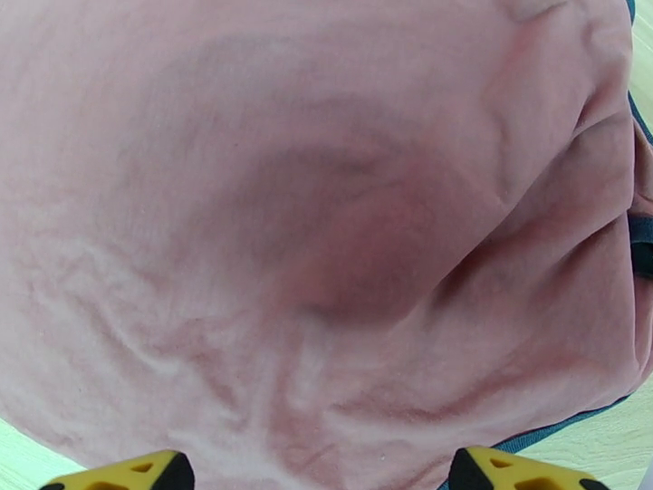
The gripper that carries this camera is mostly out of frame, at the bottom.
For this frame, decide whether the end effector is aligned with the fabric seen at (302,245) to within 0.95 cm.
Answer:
no
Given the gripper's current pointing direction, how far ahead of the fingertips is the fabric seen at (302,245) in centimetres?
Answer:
The along-axis distance from the fingertips to the fabric seen at (302,245) works out to 10.9 cm.
